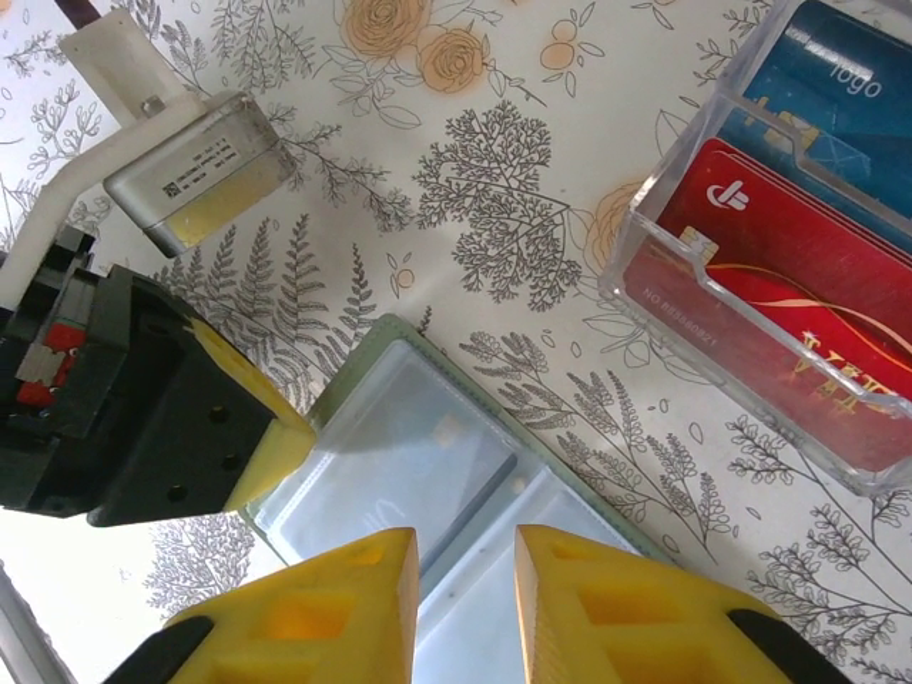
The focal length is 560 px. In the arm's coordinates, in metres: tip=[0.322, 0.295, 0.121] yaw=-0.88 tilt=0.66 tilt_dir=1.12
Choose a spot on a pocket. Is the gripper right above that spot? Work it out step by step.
Pocket: at (408, 463)
Going straight down, the gripper lands at: (554, 490)
Error right in the picture ≈ -0.053 m
Error up in the picture ≈ 0.008 m
Picture right, in the arm's axes = (cos(yaw), sin(yaw)) = (cos(-0.88), sin(-0.88)) = (0.637, -0.771)
Picture up, in the arm's axes = (-sin(yaw), cos(yaw)) = (0.771, 0.637)
Move = error right × picture right + error up × picture up = -0.053 × (0.637, -0.771) + 0.008 × (0.771, 0.637) = (-0.028, 0.046) m
Target = tip + move = (0.322, 0.295) + (-0.028, 0.046) = (0.294, 0.341) m
Length of the move = √((-0.028)² + 0.046²) = 0.054 m
Lined up (within 0.02 m)? 0.054 ≥ 0.02, so no
